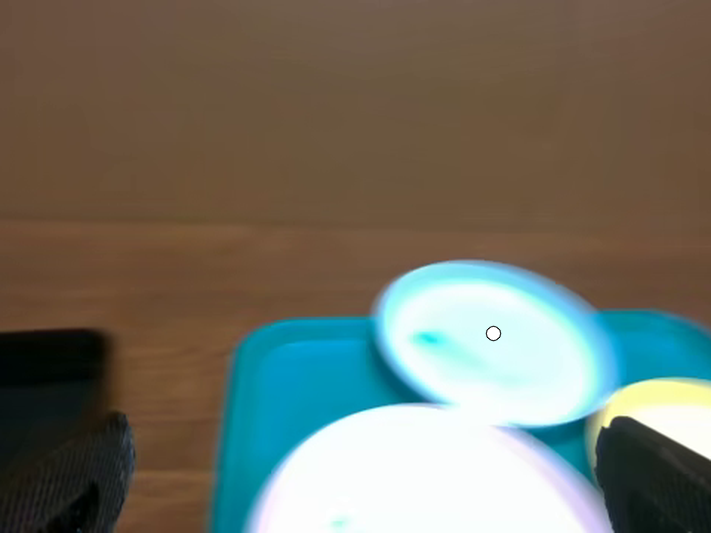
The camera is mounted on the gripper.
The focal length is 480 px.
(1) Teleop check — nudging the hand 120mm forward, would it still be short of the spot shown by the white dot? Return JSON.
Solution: {"value": true}
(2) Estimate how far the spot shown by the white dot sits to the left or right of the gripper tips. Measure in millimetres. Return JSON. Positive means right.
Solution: {"right_mm": 108}
